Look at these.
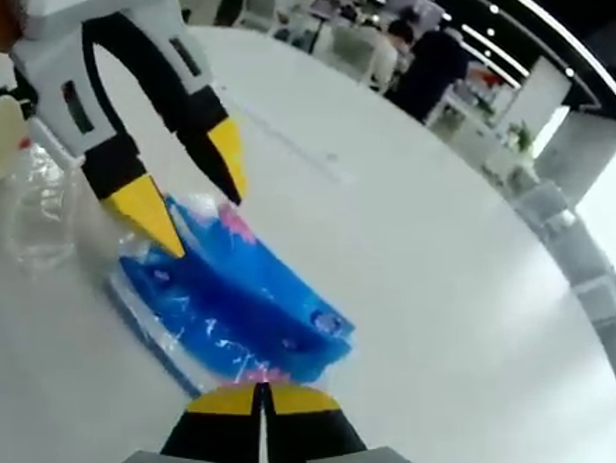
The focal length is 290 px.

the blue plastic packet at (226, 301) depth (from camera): 15cm
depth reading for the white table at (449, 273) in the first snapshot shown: 31cm
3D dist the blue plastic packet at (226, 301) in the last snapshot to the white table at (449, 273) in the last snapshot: 26cm
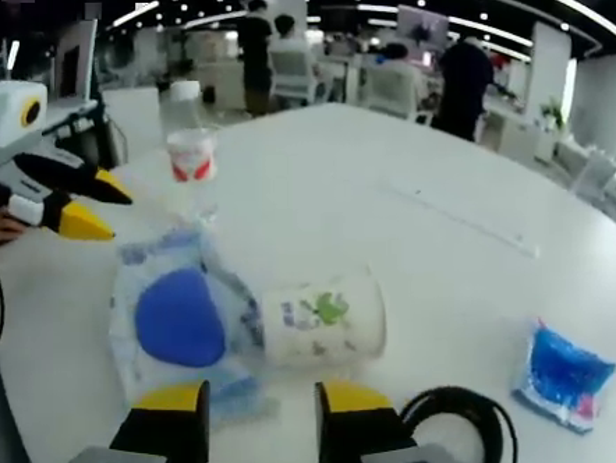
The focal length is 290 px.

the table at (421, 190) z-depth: 49cm
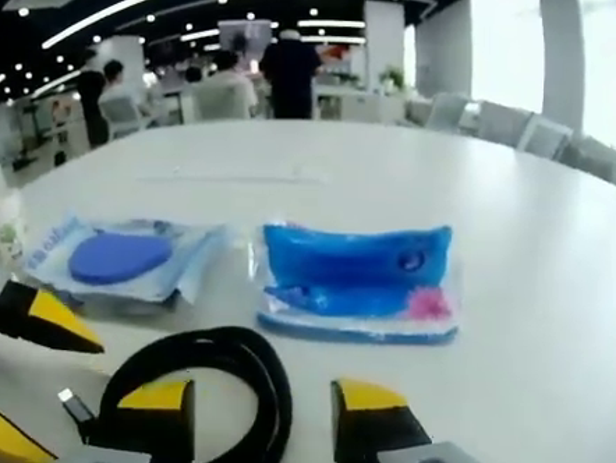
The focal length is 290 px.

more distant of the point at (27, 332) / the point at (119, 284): The point at (119, 284)
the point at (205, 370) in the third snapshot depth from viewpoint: 14cm
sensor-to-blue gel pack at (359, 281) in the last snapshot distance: 20cm
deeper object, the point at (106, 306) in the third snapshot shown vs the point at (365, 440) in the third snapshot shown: The point at (106, 306) in the third snapshot shown
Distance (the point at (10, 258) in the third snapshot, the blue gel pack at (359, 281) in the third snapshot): 35cm
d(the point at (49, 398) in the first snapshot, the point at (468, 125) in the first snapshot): 305cm
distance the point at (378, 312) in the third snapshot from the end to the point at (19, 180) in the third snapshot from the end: 32cm
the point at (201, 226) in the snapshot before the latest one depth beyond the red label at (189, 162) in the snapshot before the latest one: 5cm
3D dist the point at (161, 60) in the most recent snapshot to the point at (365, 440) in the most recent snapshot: 386cm
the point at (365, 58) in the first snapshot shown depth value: 198cm
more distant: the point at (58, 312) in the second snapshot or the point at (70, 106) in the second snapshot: The point at (70, 106) in the second snapshot
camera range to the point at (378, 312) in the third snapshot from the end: 23cm
